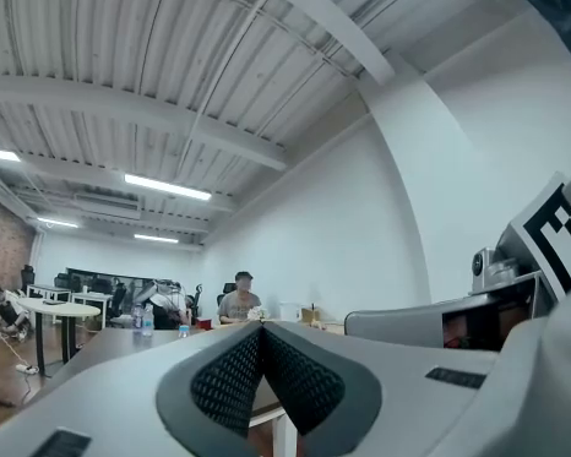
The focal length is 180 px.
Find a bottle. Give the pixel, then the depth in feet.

[140, 319], 3.4 feet

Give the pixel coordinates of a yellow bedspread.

not found

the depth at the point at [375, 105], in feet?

4.9

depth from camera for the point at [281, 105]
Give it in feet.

6.6

